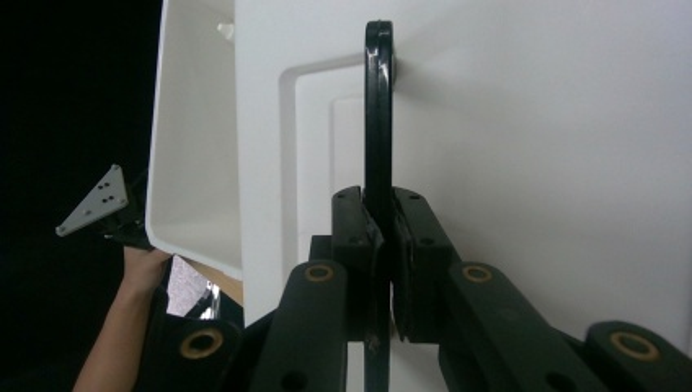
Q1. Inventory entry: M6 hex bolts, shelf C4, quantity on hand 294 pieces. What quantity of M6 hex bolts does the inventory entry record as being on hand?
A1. 294 pieces

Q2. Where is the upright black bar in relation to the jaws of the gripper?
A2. The black bar is held between the two jaws of the gripper.

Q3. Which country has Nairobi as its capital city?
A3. Kenya

Q4. How much distance separates the camera from the spot seen at [196, 164]? In cm, please.
A4. about 35.6cm

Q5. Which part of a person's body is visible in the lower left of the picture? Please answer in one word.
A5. Arm

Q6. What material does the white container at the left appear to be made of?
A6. It appears to be made of white plastic.

Q7. Calculate the distance from pixel [23, 369] to pixel [84, 335]. In cm, please.
A7. about 16.3cm

Q8. Length of the straight line joining the spot seen at [196, 164] and pixel [69, 311]? In cm, please.
A8. about 113.2cm

